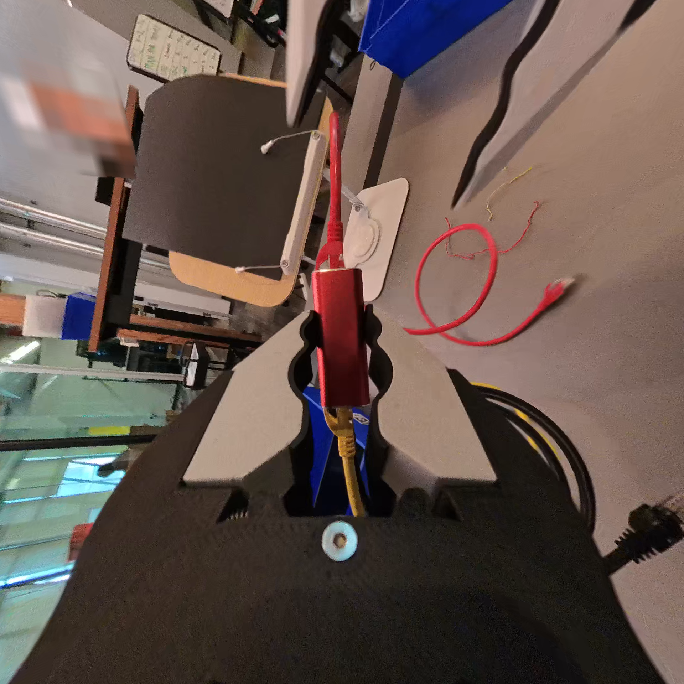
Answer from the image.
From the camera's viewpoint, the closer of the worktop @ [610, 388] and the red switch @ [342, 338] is the red switch.
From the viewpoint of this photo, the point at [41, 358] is 397.5 cm away.
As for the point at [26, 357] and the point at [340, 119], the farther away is the point at [26, 357].
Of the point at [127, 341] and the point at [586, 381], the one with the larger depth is the point at [127, 341].
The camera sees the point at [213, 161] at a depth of 47.9 cm.
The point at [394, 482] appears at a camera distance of 7.1 cm.
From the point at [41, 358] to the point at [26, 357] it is 23.8 cm.
